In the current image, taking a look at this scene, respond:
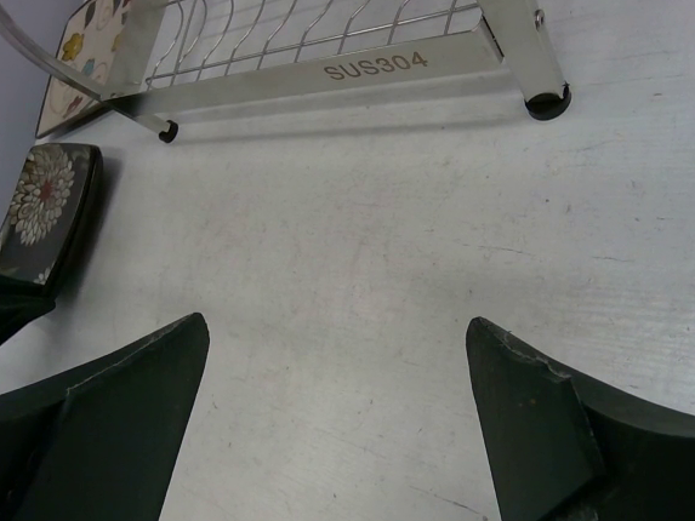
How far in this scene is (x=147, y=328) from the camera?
428 mm

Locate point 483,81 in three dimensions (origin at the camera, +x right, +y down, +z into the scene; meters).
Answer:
(0.083, -0.109, 0.291)

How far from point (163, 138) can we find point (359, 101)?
0.798ft

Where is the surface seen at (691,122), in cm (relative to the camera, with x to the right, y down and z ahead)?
(16.0, -6.4, 21.8)

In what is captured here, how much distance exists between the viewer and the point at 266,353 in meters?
0.33

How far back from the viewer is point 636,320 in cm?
20.9

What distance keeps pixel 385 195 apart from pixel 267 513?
0.712 ft

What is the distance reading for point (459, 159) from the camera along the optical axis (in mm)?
286

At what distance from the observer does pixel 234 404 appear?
13.33 inches

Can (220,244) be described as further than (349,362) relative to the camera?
Yes

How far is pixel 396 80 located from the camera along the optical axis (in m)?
0.26

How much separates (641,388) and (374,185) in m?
0.19

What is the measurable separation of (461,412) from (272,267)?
6.95 inches

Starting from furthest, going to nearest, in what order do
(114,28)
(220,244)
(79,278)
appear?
(114,28) → (79,278) → (220,244)

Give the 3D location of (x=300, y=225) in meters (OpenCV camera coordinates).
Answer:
(-0.034, -0.025, 0.349)

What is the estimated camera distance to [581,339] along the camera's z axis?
0.22m

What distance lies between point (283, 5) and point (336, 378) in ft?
1.12

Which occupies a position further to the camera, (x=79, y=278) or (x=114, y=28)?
(x=114, y=28)

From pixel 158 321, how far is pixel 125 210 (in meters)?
0.16

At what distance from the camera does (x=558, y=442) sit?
0.08m

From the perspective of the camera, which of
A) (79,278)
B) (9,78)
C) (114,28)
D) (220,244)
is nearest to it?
(220,244)

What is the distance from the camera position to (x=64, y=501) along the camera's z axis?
0.256ft
